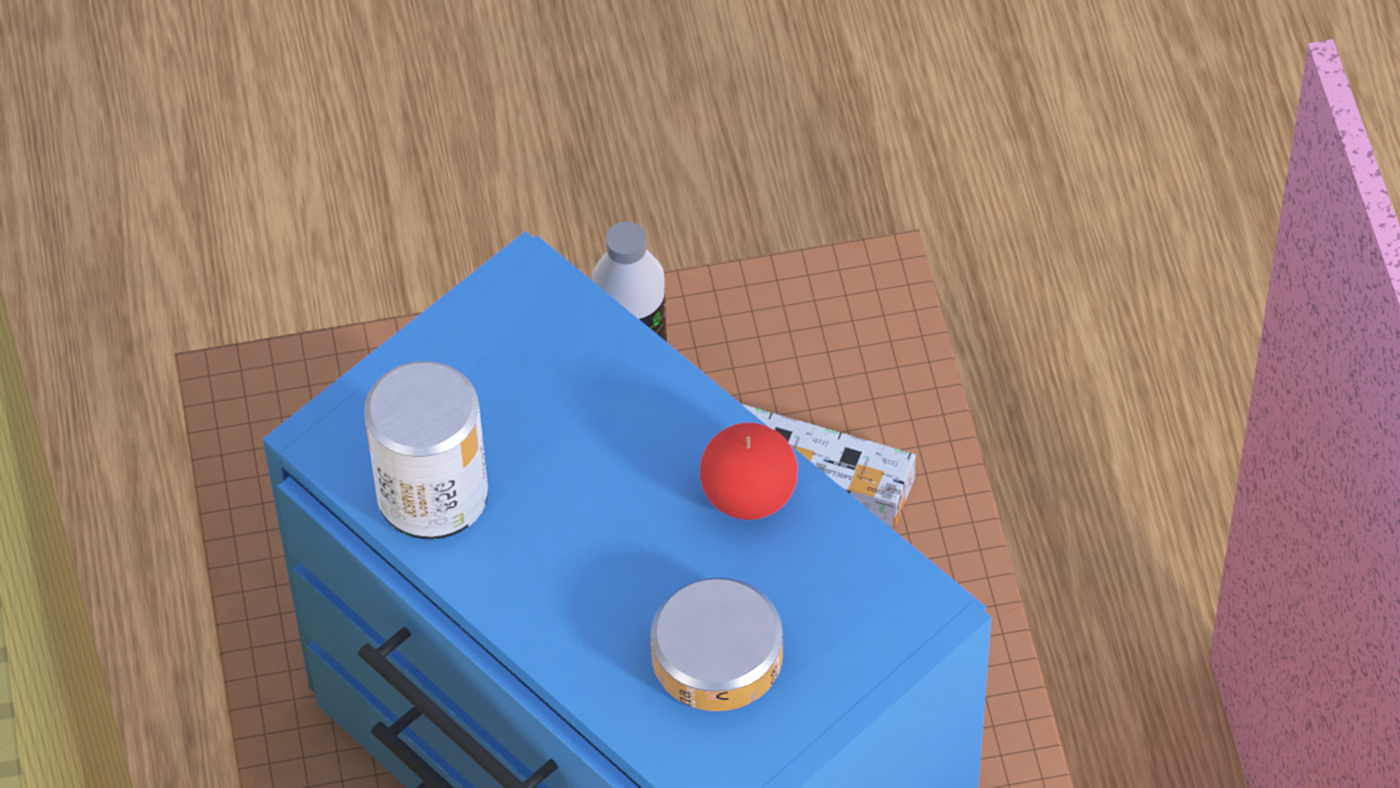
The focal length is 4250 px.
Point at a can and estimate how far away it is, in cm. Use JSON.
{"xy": [716, 644], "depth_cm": 273.3}
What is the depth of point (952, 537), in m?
3.210
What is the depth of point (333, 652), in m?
3.008
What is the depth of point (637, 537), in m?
2.821
